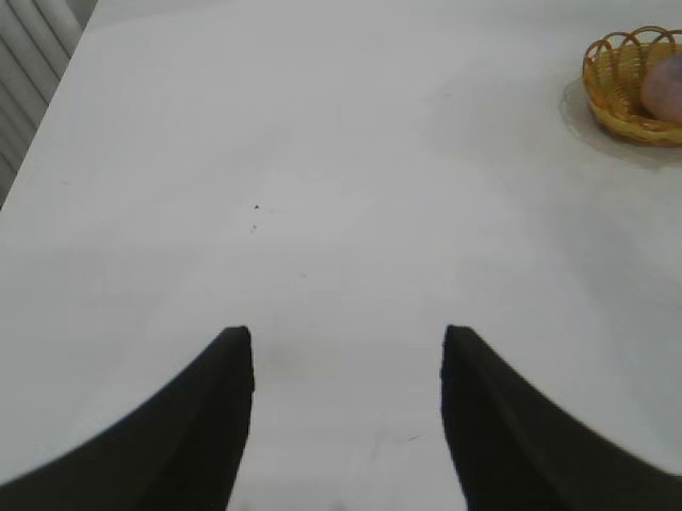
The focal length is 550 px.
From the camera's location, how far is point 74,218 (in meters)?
0.453

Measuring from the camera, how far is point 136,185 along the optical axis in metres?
0.472

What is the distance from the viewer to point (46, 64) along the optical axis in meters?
0.612

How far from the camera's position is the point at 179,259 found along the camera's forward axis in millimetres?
423

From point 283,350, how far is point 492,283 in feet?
0.505

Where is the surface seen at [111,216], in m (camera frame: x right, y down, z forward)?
(-0.193, -0.020, 0.453)

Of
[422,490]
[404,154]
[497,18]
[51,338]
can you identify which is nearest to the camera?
[422,490]

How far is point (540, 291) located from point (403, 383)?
0.119m

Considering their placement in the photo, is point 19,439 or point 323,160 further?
point 323,160

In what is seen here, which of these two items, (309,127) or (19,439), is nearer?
(19,439)

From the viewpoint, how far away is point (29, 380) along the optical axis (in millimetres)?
370

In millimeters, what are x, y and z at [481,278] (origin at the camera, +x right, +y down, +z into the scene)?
(96, 27, 395)

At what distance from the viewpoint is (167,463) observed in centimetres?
6.9

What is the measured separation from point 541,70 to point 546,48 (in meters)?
0.037

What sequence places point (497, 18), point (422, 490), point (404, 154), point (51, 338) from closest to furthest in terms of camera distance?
1. point (422, 490)
2. point (51, 338)
3. point (404, 154)
4. point (497, 18)

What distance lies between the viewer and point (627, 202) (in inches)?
16.86

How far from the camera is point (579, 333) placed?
0.365 m

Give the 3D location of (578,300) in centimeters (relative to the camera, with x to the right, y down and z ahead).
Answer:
(15.8, 4.1, 37.9)

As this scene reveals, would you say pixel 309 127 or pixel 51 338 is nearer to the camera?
pixel 51 338

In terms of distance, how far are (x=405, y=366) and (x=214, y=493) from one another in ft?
0.908

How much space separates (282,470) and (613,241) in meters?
0.282

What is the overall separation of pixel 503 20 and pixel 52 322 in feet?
1.682

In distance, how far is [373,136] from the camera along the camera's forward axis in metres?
0.492
